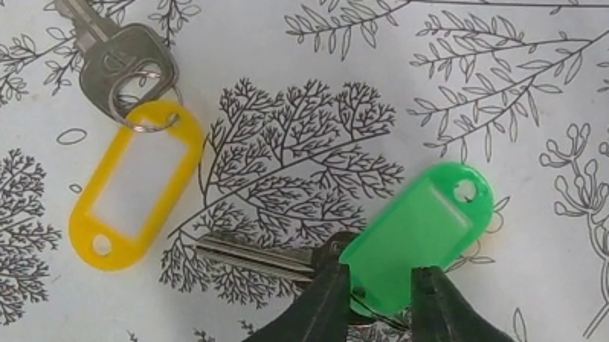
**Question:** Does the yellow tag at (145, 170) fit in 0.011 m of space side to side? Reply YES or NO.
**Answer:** NO

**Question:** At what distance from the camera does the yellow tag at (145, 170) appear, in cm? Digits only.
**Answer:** 15.7

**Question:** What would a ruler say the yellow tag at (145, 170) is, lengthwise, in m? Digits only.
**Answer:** 0.049

